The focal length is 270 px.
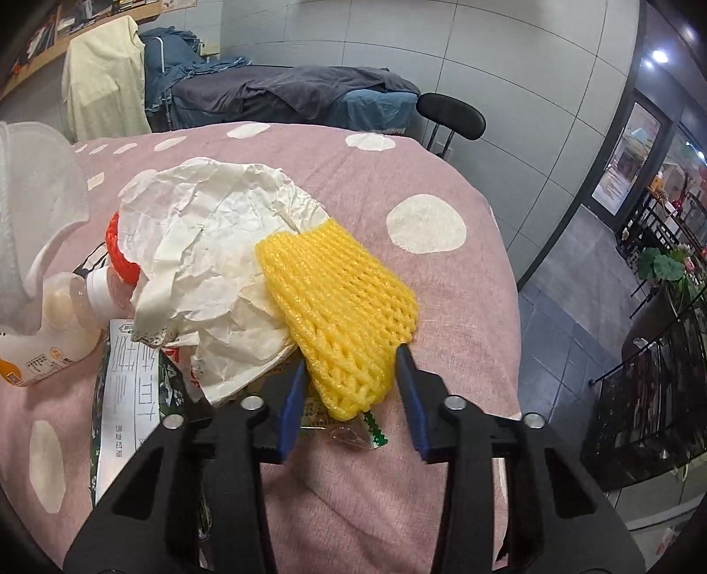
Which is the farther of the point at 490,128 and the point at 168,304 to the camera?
the point at 490,128

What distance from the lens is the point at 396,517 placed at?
0.086 metres

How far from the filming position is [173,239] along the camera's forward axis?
0.363ft

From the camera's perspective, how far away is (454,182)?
275mm

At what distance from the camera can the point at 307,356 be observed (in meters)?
0.106

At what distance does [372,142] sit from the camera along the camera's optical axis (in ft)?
1.050

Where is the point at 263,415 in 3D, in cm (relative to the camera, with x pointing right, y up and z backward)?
(-2.7, -3.8, -7.1)

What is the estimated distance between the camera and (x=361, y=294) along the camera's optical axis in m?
0.131

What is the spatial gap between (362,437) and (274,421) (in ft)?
0.208

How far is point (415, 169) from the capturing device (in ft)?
0.913

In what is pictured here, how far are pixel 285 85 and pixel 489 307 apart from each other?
0.817m

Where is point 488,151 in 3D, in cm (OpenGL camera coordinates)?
(57.4, 58.0, -95.9)

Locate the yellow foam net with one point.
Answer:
(340,300)

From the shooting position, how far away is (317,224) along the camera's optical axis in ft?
0.533

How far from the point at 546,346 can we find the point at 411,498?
1295 mm

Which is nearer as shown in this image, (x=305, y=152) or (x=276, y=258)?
(x=276, y=258)

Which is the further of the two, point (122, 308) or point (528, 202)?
point (528, 202)

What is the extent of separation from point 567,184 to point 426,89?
0.739m
